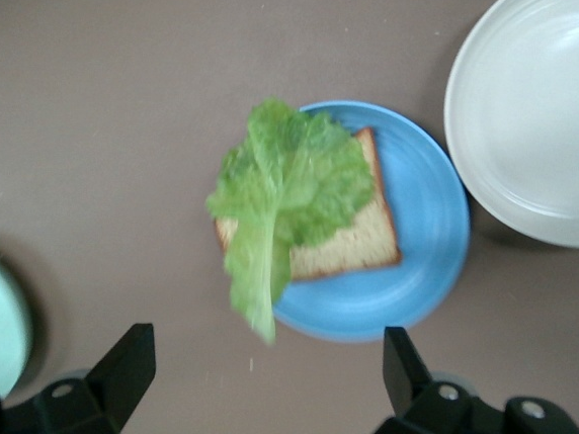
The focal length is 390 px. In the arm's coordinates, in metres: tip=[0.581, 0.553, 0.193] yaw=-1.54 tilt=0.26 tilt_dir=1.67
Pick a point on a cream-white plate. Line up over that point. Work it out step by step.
Cream-white plate: at (533, 94)
Spot straight below the gripper: (334, 240)
Offset right in the image ≈ 0.146 m
Offset up in the image ≈ 0.112 m
Image right, in the arm's axes = (cos(yaw), sin(yaw)) = (cos(-1.54), sin(-1.54)) = (0.031, -1.000)
Image up, in the arm's axes = (-sin(yaw), cos(yaw)) = (1.000, 0.031)
Move = offset right × image right + offset up × image up = 0.146 × (0.031, -1.000) + 0.112 × (1.000, 0.031) = (0.117, -0.143) m
Target = tip + move = (0.581, 0.553) + (0.117, -0.143) = (0.698, 0.410) m
Length of the move = √(0.117² + (-0.143)²) = 0.185 m
Lined up already (within 0.02 m)? 0.185 ≥ 0.02, so no
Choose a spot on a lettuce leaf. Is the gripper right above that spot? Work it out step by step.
Lettuce leaf: at (295, 183)
Spot straight below the gripper: (334, 240)
Offset right in the image ≈ -0.027 m
Offset up in the image ≈ 0.048 m
Image right, in the arm's axes = (cos(yaw), sin(yaw)) = (cos(-1.54), sin(-1.54)) = (0.031, -1.000)
Image up, in the arm's axes = (-sin(yaw), cos(yaw)) = (1.000, 0.031)
Move = offset right × image right + offset up × image up = -0.027 × (0.031, -1.000) + 0.048 × (1.000, 0.031) = (0.047, 0.028) m
Target = tip + move = (0.581, 0.553) + (0.047, 0.028) = (0.628, 0.581) m
Length of the move = √(0.047² + 0.028²) = 0.055 m
Lined up (within 0.02 m)? 0.055 ≥ 0.02, so no
